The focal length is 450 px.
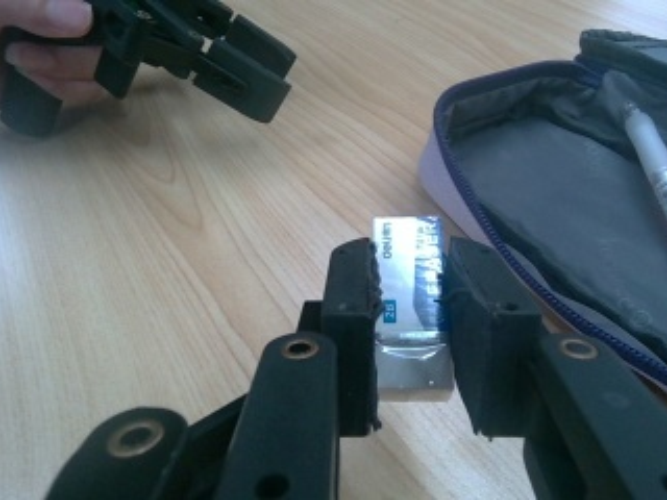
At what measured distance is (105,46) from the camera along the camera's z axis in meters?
0.19

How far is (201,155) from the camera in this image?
0.819 feet

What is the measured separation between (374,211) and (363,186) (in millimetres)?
19

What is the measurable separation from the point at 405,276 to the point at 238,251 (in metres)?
0.12

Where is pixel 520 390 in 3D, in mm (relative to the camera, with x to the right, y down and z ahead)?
(31, 24, 73)

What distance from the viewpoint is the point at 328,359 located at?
0.07m

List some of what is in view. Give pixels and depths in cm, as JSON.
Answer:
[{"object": "small wrapped eraser", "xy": [407, 303], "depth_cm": 9.3}, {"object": "open case", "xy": [559, 198], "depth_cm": 19.5}]

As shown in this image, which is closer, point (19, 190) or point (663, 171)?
point (663, 171)

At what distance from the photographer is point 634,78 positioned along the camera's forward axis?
0.22 meters

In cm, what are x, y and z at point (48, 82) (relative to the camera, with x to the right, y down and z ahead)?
(-13.8, -8.2, 23.3)

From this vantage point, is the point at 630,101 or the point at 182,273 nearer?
the point at 182,273

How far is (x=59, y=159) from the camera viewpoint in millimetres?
255

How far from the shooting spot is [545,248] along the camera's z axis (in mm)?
171

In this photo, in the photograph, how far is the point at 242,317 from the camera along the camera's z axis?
17.9 cm

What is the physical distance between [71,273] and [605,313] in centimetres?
21.2

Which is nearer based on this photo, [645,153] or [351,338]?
[351,338]

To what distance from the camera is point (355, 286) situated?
8.3 cm

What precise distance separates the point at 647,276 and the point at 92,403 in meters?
0.21
